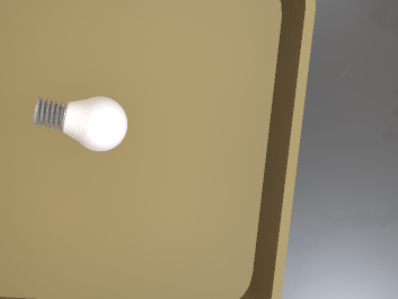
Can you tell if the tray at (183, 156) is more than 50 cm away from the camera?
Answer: no
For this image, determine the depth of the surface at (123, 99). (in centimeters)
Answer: 28 cm
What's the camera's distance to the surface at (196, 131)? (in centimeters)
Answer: 28 cm
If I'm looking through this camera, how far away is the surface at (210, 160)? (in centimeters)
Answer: 29 cm
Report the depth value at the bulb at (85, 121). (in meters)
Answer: 0.26 m
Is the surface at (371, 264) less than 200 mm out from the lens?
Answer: no
